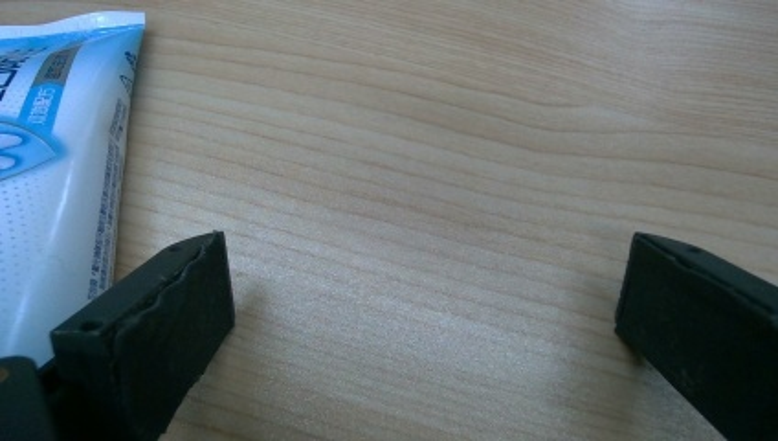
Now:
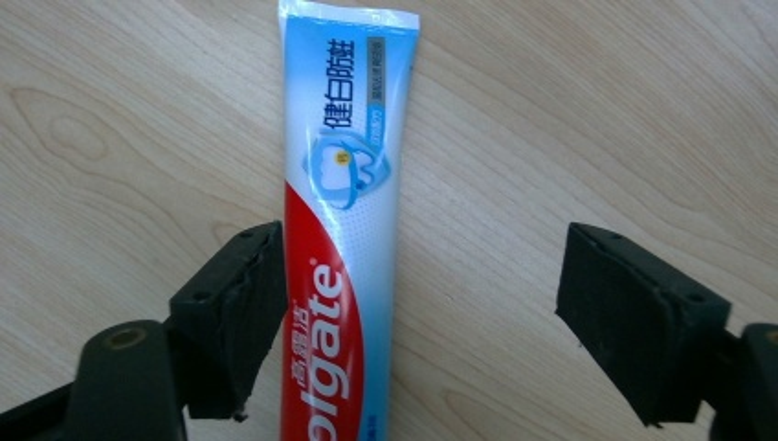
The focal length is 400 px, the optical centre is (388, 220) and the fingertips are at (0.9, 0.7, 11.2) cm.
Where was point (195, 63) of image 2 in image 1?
out of view
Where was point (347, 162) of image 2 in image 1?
out of view
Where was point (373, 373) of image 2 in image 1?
out of view
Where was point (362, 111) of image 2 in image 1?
[21, 92]
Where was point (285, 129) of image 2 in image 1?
out of view
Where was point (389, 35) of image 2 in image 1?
[102, 34]
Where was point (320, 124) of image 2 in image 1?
out of view
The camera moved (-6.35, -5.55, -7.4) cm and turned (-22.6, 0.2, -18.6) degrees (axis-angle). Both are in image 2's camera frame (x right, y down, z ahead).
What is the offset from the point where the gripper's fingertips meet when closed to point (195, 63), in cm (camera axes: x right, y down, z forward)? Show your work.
Match in image 1: out of view, so can't triangulate
Depth by eye: about 16.5 cm
Right of the camera = (x - centre x) * depth / focal length = (195 - 388) * 16.5 / 400 = -8.0 cm
Down from the camera = (y - centre y) * depth / focal length = (63 - 220) * 16.5 / 400 = -6.5 cm
From the fingertips = (right, down, depth) - fingertips = (-8.0, -6.5, 16.5) - (0.9, 0.7, 11.2) = (-8.9, -7.2, 5.3) cm
Would the fingertips close on that exact spot? no
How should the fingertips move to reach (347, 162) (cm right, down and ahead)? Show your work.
Match in image 1: out of view, so can't triangulate
Depth by eye: about 14.4 cm
Right of the camera = (x - centre x) * depth / focal length = (347 - 388) * 14.4 / 400 = -1.5 cm
Down from the camera = (y - centre y) * depth / focal length = (162 - 220) * 14.4 / 400 = -2.1 cm
From the fingertips = (right, down, depth) - fingertips = (-1.5, -2.1, 14.4) - (0.9, 0.7, 11.2) = (-2.4, -2.8, 3.2) cm
Would the fingertips close on that exact spot? no
